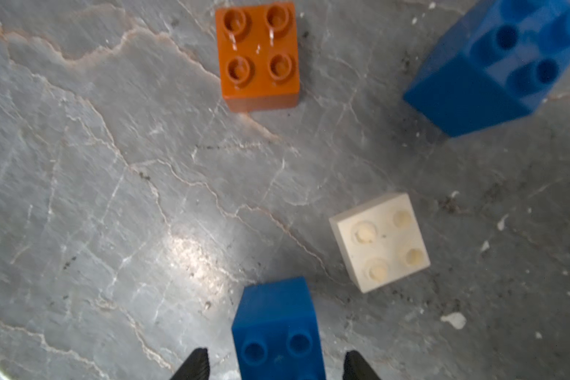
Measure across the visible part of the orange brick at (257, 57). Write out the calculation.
True span ≈ 3.0 cm
Edge pixels: (219, 61), (297, 54)
Apparent span = √((297 - 219)² + (61 - 54)²) = 78 px
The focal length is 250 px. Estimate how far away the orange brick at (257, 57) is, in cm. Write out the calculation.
Depth = focal length × true span / apparent span = 250 × 3.0 / 78 = 9.6 cm
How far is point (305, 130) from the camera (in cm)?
11.4
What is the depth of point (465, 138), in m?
0.115
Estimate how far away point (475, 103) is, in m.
0.091
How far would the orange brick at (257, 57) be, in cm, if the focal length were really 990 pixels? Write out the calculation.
Depth = focal length × true span / apparent span = 990 × 3.0 / 78 = 38.1 cm
